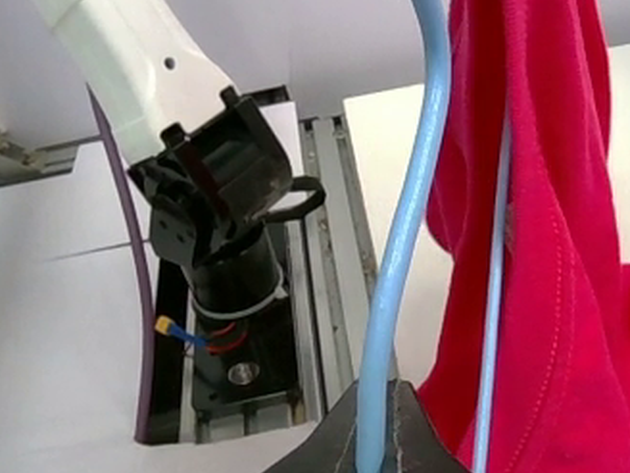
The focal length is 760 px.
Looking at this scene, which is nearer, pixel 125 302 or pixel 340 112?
pixel 125 302

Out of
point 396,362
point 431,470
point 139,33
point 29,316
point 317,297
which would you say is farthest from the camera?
point 29,316

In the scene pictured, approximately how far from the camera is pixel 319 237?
61.4 cm

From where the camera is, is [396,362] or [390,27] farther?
[390,27]

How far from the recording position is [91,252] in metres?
0.657

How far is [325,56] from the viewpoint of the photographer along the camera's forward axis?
0.788m

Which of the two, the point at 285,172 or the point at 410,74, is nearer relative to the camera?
the point at 285,172

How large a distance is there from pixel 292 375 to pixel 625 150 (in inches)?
13.43

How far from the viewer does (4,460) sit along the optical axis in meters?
0.488

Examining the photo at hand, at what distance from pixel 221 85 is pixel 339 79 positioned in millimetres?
354

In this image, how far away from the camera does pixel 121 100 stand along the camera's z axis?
0.447 metres

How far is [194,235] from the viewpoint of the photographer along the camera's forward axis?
1.522 feet

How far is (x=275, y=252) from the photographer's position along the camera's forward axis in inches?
21.08

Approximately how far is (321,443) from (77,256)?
22.99 inches

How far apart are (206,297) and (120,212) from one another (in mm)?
208

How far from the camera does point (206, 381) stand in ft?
1.620

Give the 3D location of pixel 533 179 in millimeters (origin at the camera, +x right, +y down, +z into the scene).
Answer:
(53, -14, 179)

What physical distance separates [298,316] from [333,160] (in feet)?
0.705

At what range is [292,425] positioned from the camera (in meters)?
0.459

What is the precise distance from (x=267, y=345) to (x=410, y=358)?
9.8 cm

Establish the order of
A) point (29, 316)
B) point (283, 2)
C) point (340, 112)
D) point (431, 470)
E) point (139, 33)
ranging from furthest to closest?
point (340, 112) > point (283, 2) > point (29, 316) > point (139, 33) > point (431, 470)

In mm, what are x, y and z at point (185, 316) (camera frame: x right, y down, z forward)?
(-94, 59, 565)

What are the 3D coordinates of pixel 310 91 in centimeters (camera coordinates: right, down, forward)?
(-0.3, -14.9, 80.9)
